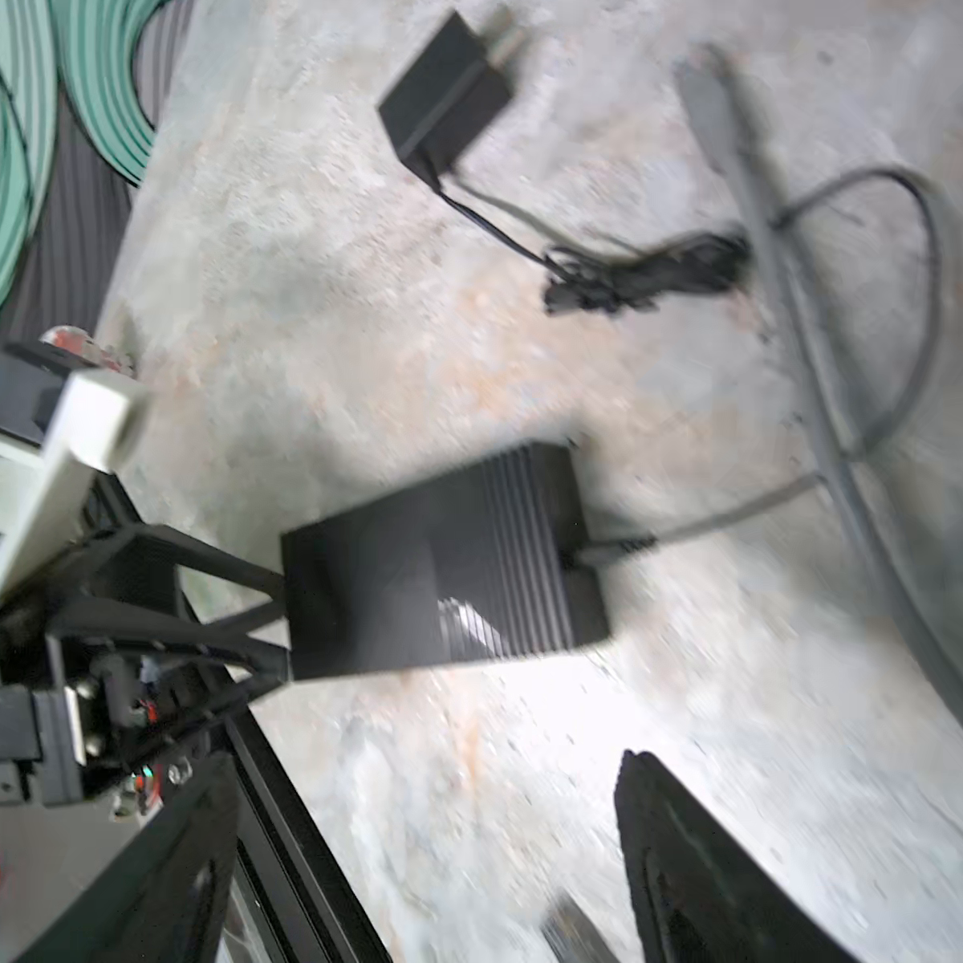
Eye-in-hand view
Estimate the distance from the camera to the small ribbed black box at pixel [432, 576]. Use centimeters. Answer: 20.1 centimeters
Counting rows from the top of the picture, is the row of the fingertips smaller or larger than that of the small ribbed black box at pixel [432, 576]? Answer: larger
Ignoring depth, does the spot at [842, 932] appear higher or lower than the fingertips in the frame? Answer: lower
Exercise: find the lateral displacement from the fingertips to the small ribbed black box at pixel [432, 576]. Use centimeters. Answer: right: 0.5 centimeters
